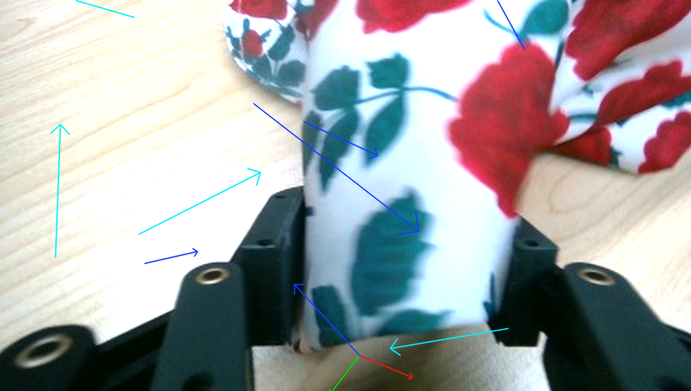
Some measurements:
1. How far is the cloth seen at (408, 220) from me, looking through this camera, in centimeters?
Looks like 6.2 cm.
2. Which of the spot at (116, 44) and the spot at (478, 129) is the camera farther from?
The spot at (116, 44) is the farther one.
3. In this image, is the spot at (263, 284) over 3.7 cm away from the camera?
yep
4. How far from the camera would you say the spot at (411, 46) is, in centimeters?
The camera is 6.3 cm from the spot at (411, 46).
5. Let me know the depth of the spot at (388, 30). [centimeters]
It's about 6.4 cm away.
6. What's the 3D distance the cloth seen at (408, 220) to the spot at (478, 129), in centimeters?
Looks like 2.0 cm.
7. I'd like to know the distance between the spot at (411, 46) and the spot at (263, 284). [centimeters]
Approximately 5.3 cm.
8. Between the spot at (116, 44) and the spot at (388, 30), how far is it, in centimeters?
Just about 16.1 cm.
